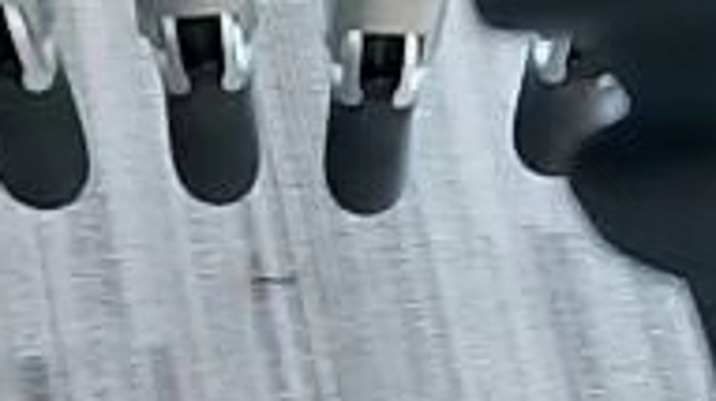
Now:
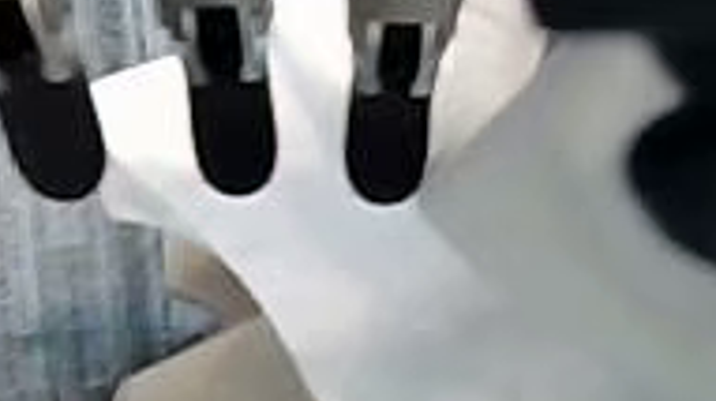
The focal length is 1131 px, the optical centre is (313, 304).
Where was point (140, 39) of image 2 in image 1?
out of view
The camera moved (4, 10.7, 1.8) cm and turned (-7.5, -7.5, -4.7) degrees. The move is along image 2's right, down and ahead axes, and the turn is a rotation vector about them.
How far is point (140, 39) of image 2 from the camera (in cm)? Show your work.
In image 1: out of view, so can't triangulate
Estimated depth ≈ 60.6 cm
